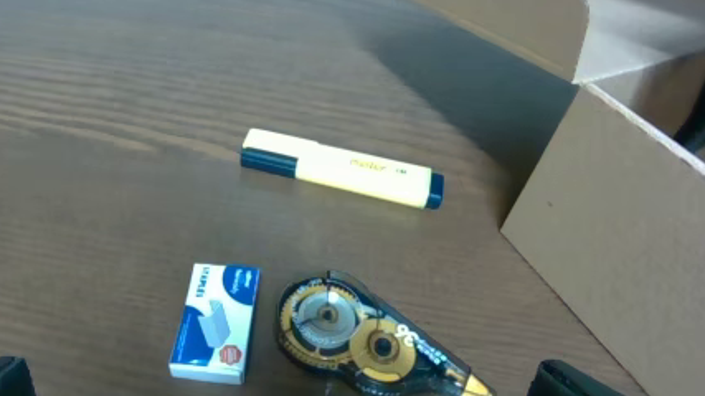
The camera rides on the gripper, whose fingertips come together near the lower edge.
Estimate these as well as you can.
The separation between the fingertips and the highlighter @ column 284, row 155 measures 8.7 inches.
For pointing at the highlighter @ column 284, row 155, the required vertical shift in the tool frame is down.
